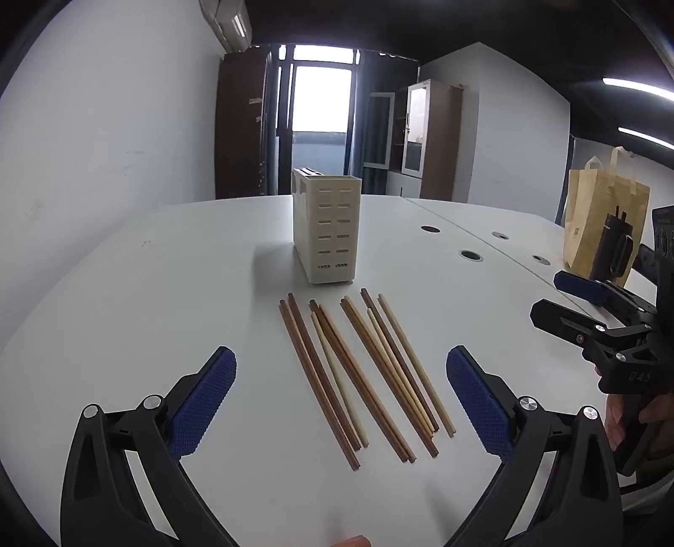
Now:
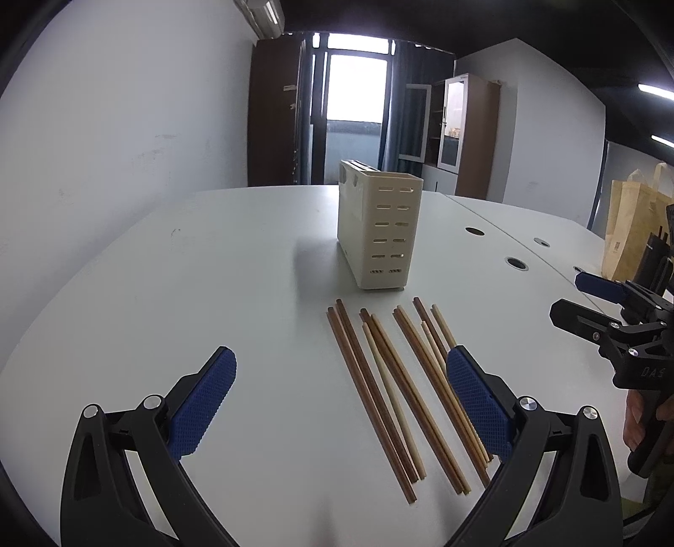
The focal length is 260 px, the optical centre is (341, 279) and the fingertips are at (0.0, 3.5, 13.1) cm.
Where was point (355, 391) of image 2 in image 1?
[303, 371]
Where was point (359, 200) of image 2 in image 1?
[304, 202]
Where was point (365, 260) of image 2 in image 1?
[312, 256]
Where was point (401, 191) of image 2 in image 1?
[340, 191]
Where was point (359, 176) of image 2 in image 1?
[304, 180]
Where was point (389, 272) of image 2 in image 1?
[337, 266]
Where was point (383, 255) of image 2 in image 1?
[329, 250]
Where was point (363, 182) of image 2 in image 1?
[306, 186]
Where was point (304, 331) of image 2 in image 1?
[259, 324]
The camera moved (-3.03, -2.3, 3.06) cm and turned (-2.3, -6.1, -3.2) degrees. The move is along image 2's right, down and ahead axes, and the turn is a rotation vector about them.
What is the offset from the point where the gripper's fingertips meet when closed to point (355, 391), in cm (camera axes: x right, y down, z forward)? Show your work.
Same point in image 1: (303, 371)
Lens distortion: too large to triangulate
Estimated depth ≈ 22.0 cm
Right of the camera ≈ 1.3 cm
Down from the camera ≈ 10.2 cm
Offset = (right, down, depth) − fingertips = (1.3, 10.2, 22.0) − (0.0, 3.5, 13.1) = (1.3, 6.7, 8.9) cm
Would closing now pinch that exact spot? no
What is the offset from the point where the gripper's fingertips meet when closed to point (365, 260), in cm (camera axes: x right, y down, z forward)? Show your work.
Same point in image 1: (312, 256)
Lens distortion: small
With the camera's turn undone = (312, 256) rotated by (2.3, 6.1, 3.2) degrees = (341, 245)
Disparity in x = 341 − 365 = -24 px
Pixels from centre = 341 − 341 = 0 px
Depth = (focal length × move right − pixels from centre × move ahead) / disparity = (260 × (-3.03) − 0 × 3.06) / (-24) = (-787.8 − 0) / (-24) = -787.8 / (-24) = 32.8 cm
Right of the camera = (x − centre x) × depth / focal length = (365 − 341) × 32.8 / 260 = 3.0 cm
Down from the camera = (y − centre y) × depth / focal length = (260 − 279) × 32.8 / 260 = -2.4 cm
Offset = (right, down, depth) − fingertips = (3.0, -2.4, 32.8) − (0.0, 3.5, 13.1) = (3.0, -5.9, 19.7) cm
Would closing now pinch that exact spot? no
